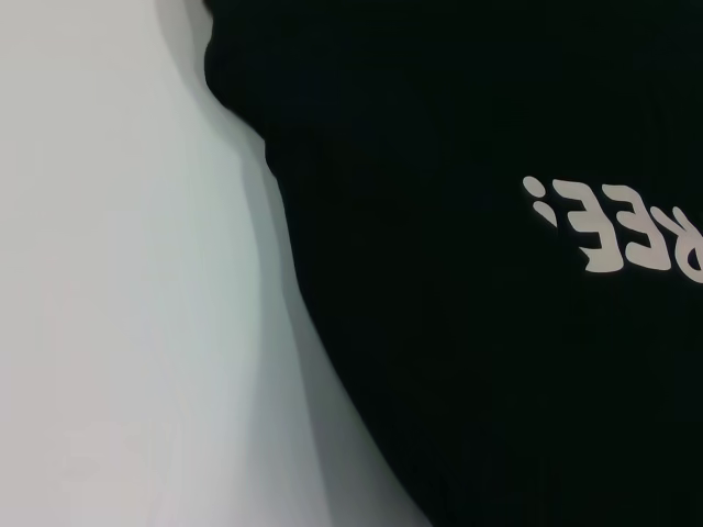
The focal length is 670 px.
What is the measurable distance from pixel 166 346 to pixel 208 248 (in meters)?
0.04

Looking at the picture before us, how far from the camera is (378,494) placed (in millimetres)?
225

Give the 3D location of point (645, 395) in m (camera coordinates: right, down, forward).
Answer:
(0.135, 0.058, 0.304)

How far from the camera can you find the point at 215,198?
0.25 metres

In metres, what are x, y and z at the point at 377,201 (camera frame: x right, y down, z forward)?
(0.013, -0.027, 0.272)

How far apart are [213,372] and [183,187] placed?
0.07 metres

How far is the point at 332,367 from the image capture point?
0.785ft

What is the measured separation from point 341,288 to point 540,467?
0.329ft

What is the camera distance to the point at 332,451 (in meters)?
0.22

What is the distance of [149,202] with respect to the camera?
0.23m

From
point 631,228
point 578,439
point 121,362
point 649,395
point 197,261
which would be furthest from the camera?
point 631,228

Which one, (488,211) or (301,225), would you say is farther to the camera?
(488,211)

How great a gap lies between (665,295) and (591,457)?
4.90 inches

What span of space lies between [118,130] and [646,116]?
1.119 feet

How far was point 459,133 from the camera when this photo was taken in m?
0.33

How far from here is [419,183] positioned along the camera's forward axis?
0.953 ft

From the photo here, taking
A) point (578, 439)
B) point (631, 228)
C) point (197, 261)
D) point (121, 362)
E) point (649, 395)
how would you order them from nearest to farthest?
point (121, 362) < point (197, 261) < point (578, 439) < point (649, 395) < point (631, 228)

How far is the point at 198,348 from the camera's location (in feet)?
0.72

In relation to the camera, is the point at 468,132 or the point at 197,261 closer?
the point at 197,261

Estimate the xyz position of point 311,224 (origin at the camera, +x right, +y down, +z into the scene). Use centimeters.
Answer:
(-1.3, -1.6, 25.5)

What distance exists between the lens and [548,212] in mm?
335

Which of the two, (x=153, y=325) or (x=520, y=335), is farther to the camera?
(x=520, y=335)

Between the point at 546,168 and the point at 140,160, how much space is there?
0.21 meters
